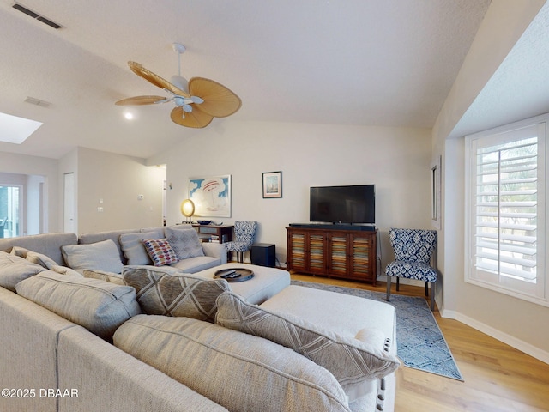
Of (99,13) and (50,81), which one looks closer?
(99,13)

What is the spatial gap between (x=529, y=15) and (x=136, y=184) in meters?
6.98

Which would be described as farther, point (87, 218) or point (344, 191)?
point (87, 218)

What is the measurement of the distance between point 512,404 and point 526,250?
3.90 feet

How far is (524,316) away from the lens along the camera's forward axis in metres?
2.02

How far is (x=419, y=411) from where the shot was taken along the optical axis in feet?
4.68

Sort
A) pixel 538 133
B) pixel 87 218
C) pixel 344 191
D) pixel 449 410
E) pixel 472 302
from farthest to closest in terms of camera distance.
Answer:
1. pixel 87 218
2. pixel 344 191
3. pixel 472 302
4. pixel 538 133
5. pixel 449 410

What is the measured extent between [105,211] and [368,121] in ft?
18.9

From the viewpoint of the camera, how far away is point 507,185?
2.17 metres

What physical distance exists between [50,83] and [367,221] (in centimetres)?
485

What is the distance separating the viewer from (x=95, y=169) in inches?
211

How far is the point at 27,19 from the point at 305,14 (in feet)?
8.63

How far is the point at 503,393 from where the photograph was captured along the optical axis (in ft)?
5.11

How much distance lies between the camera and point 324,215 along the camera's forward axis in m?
4.06

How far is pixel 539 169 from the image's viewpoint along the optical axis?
1.95 m

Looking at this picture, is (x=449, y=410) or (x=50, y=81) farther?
(x=50, y=81)

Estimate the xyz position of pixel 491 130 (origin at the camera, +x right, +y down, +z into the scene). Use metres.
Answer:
(2.04, -0.71, 2.29)

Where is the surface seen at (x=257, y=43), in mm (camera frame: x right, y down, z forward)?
(-146, -1414, 2111)

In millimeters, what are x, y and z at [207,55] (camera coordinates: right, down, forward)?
(-688, -1537, 2479)

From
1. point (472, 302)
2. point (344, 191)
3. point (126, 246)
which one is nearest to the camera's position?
point (472, 302)

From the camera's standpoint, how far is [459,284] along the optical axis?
255 centimetres

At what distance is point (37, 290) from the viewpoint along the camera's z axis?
1.09m

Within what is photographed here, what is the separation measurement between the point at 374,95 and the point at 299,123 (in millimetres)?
1828
